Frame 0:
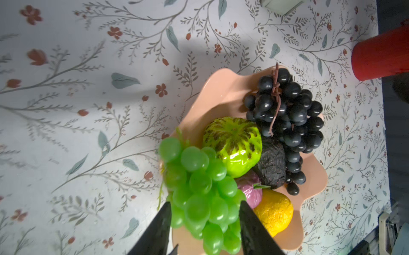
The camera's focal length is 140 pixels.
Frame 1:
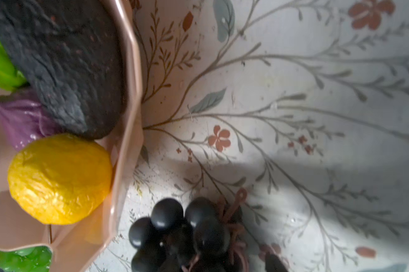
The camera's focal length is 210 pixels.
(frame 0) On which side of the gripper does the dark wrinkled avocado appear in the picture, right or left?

Right

